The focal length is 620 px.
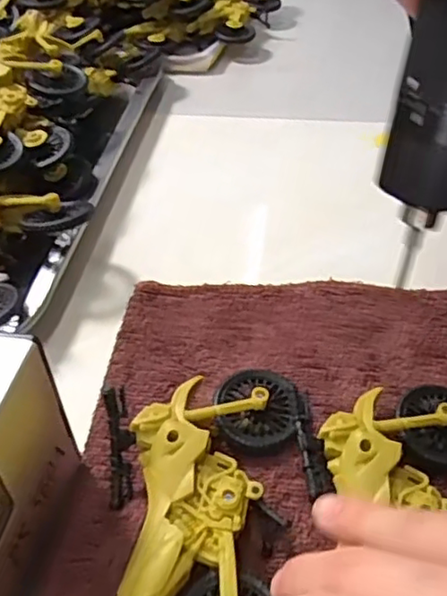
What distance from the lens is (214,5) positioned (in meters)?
0.544

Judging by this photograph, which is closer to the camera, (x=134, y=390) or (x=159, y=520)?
(x=159, y=520)

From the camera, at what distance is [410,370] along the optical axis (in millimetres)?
287

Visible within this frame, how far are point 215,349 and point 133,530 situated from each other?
0.304 feet

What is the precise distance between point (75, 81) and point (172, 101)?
0.111 m

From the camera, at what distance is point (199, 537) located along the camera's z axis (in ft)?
0.742

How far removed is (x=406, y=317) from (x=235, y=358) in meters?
0.087

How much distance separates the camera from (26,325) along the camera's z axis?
0.992 ft

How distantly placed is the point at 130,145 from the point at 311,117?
14.3cm

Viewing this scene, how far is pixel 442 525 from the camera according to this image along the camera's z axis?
0.561ft

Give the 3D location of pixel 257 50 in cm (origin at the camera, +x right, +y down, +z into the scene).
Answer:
(3.2, -22.9, 55.5)

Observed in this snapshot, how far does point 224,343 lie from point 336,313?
0.058 m

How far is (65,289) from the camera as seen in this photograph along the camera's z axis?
0.324 metres

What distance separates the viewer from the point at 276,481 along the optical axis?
251 millimetres

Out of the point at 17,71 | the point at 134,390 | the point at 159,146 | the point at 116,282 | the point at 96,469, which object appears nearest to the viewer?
the point at 96,469

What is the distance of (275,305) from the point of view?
32.0 cm

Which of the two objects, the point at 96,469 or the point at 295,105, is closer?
the point at 96,469

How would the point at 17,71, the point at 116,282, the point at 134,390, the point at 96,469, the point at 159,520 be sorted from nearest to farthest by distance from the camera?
the point at 159,520
the point at 96,469
the point at 134,390
the point at 116,282
the point at 17,71

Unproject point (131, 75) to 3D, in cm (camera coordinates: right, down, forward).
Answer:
(-7.1, -17.6, 48.4)

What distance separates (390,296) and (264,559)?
0.143 m

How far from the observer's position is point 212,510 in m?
0.231

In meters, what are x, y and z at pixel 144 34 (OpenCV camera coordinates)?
(-0.068, -0.233, 0.538)
